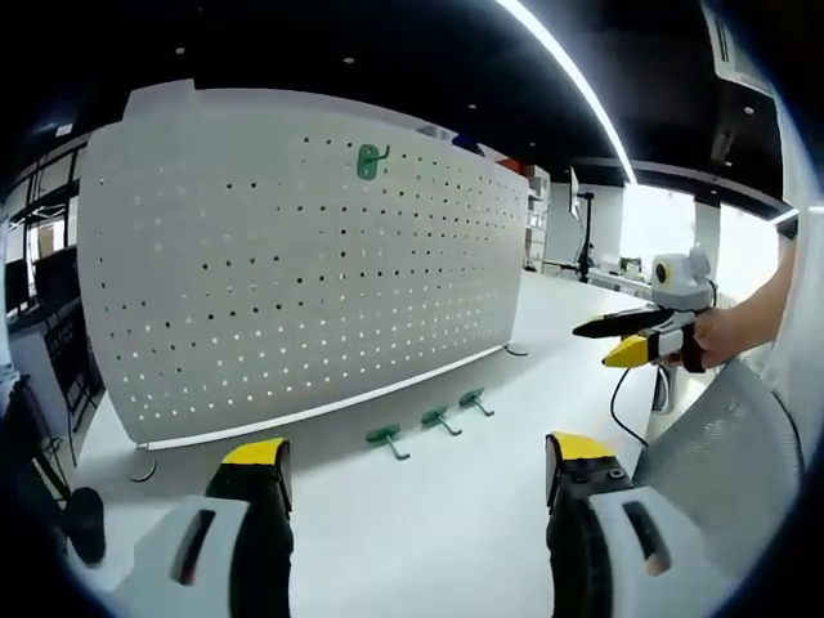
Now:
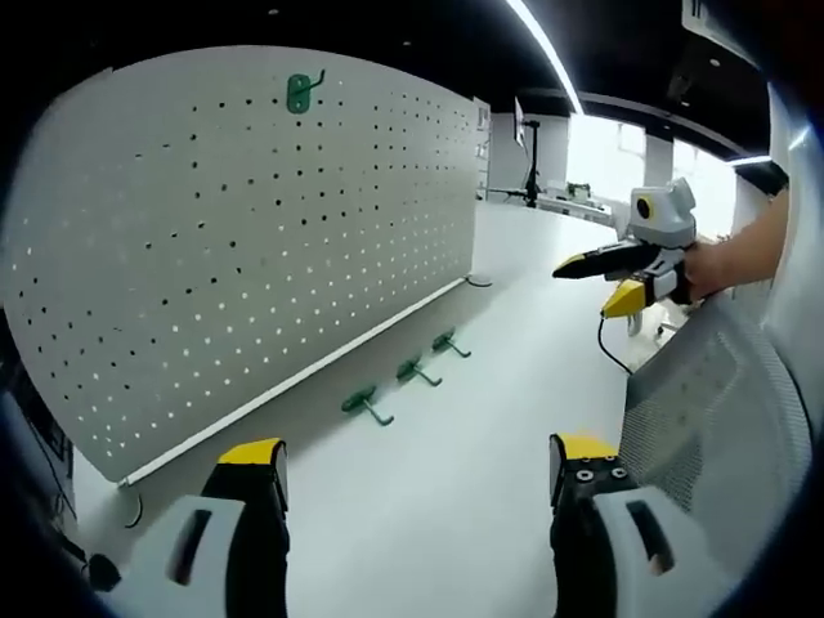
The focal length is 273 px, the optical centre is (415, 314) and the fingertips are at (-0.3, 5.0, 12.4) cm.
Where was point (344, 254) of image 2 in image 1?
[393, 308]
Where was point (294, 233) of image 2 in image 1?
[352, 282]
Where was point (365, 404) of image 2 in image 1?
[388, 440]
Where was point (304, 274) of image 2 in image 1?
[356, 319]
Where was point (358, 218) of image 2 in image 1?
[409, 278]
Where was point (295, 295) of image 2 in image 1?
[345, 335]
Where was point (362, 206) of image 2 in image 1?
[414, 268]
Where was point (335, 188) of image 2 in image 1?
[392, 248]
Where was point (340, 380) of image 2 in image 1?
[369, 416]
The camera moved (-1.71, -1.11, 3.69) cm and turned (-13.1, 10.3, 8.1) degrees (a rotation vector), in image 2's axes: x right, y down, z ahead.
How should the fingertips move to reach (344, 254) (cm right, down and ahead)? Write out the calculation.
Same point in image 1: (393, 308)
Lens distortion: small
Without the rotation = (393, 308) rotated by (13.1, -10.3, -8.1) degrees = (335, 250)
Parallax in x = 335 - 344 = -9 px, too small to triangulate
Estimated depth ≈ 30.5 cm
Right of the camera ≈ -8.3 cm
Down from the camera ≈ -7.0 cm
From the fingertips = (right, down, depth) - fingertips = (-8.3, -7.0, 30.5) - (-0.3, 5.0, 12.4) = (-8.0, -12.0, 18.1) cm
If I closed now, would that point be between the fingertips? no
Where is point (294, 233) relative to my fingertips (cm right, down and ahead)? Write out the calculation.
Same point in image 1: (352, 282)
Lens distortion: too large to triangulate
Estimated depth ≈ 24.4 cm
Right of the camera ≈ -12.1 cm
Down from the camera ≈ -8.0 cm
From the fingertips = (right, down, depth) - fingertips = (-12.1, -8.0, 24.4) - (-0.3, 5.0, 12.4) = (-11.8, -13.0, 12.0) cm
If I closed now, would that point be between the fingertips? no
